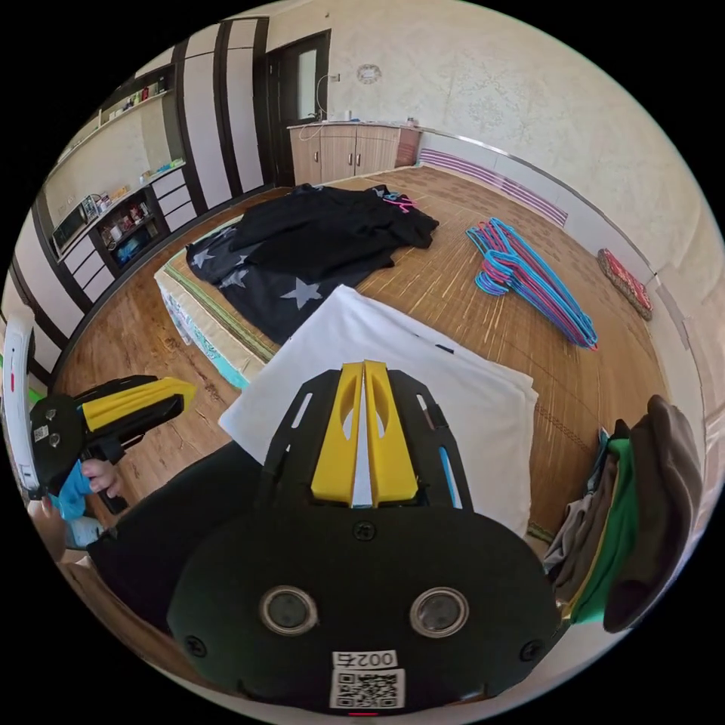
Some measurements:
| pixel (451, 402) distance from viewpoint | 26.0 centimeters |
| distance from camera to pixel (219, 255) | 41.5 centimeters |
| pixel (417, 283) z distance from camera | 38.9 centimeters |
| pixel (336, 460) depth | 6.8 centimeters |
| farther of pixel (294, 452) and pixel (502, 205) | pixel (502, 205) |
